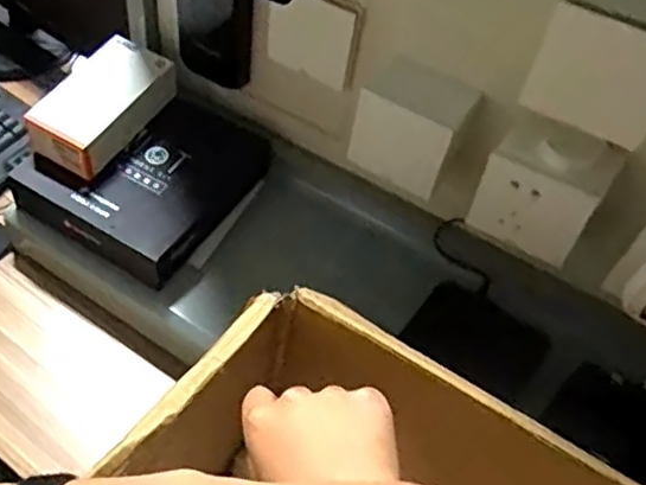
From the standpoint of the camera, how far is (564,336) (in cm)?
72.7

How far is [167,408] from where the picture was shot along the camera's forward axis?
0.466 meters

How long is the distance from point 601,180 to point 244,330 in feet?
1.021

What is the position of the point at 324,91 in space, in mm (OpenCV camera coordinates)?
(-3, -150, 758)

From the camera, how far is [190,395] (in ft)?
1.559

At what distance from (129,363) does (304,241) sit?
0.247 metres

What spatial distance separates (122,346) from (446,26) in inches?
18.38

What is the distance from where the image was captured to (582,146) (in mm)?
619

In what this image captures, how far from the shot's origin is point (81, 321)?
31.68 inches

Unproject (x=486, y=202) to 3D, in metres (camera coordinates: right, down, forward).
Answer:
(0.134, -0.032, 0.657)

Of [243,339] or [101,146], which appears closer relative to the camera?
[243,339]

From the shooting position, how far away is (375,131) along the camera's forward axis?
0.663 m

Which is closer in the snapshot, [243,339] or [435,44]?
[243,339]

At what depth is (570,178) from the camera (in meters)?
0.610

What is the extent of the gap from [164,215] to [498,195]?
1.052 ft

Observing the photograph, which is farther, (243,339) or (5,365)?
(5,365)

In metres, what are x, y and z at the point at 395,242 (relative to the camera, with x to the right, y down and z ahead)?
(0.078, 0.002, 0.856)

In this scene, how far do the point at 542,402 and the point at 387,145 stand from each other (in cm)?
28.1

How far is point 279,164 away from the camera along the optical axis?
0.839 metres

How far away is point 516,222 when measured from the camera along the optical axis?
65.0 cm

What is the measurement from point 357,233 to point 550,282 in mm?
217
